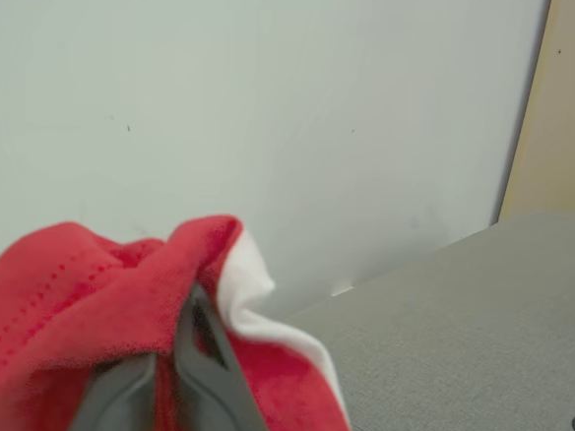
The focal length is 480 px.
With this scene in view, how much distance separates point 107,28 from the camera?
0.620m

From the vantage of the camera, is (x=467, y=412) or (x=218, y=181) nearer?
(x=467, y=412)

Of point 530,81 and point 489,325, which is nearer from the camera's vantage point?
point 489,325

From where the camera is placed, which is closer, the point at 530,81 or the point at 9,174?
the point at 9,174

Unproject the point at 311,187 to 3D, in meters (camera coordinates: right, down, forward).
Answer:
(0.045, -0.056, 1.040)

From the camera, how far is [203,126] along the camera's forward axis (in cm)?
78.3

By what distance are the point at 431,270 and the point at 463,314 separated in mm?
156

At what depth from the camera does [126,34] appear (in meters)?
0.645

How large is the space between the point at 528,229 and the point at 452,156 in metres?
0.404

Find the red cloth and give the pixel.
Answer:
[33, 337]

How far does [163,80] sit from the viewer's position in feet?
2.318

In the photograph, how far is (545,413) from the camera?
0.556 meters

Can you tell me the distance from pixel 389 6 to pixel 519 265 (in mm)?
559

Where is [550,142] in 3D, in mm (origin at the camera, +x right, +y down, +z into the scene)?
(755, -209, 1668)

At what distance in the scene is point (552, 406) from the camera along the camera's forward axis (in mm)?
564

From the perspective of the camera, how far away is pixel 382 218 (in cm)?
128.7

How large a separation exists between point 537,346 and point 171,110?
0.579m

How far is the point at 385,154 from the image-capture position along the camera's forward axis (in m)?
1.217
